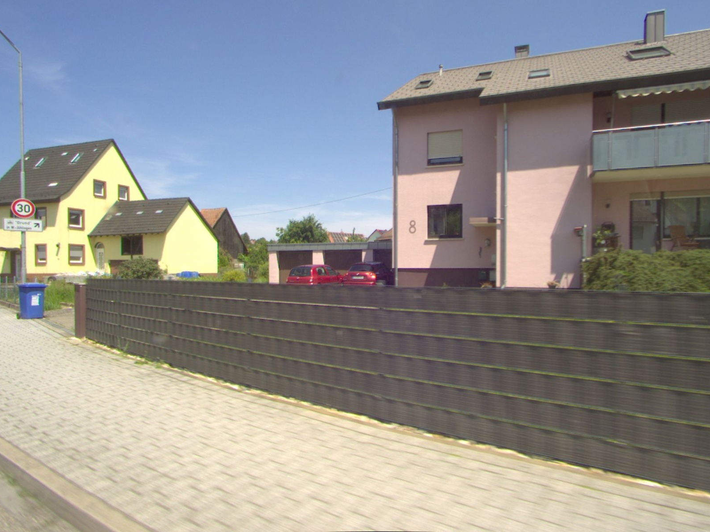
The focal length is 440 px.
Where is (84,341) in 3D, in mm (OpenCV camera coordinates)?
(-5525, 1498, 9250)

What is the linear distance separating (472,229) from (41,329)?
13.9m

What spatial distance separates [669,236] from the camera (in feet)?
45.6

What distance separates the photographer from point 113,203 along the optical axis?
40136 millimetres

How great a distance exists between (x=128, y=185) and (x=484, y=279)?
1442 inches

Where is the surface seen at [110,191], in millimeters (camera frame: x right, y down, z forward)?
(-21498, -6273, 39858)

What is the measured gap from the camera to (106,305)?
28.2ft

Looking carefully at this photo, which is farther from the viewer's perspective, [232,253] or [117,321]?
[232,253]

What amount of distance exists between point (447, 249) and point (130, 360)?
1262cm

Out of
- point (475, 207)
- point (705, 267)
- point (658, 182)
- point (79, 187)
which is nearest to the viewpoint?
point (705, 267)

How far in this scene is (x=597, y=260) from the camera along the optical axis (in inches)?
486

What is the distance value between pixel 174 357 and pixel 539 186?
12.5 metres

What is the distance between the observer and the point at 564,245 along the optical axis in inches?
556

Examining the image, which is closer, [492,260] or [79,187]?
[492,260]

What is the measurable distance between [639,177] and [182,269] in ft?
109

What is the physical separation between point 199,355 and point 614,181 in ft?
46.5

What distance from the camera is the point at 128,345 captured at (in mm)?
7750

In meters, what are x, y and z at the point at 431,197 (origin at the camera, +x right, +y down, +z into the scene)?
(3.11, -2.64, 17.52)

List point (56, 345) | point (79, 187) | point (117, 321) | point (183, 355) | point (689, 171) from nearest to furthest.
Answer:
point (183, 355) < point (117, 321) < point (56, 345) < point (689, 171) < point (79, 187)

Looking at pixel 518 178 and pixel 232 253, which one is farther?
pixel 232 253

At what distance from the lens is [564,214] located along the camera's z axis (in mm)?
14129

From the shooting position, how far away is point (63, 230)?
119 feet

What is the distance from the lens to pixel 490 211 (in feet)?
54.4
